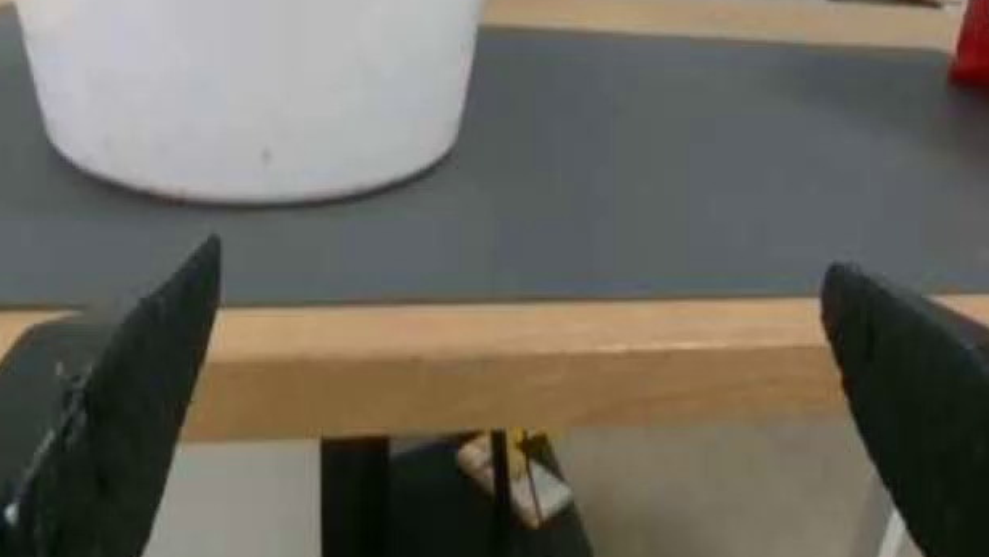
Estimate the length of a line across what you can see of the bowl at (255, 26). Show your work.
Physical span ≈ 18.6 cm
Opposite edges: (13, 1), (475, 50)
Apparent span = √((475 - 13)² + (50 - 1)²) = 465 px
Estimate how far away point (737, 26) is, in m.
0.748
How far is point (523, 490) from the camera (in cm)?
133.9
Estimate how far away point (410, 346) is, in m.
0.255
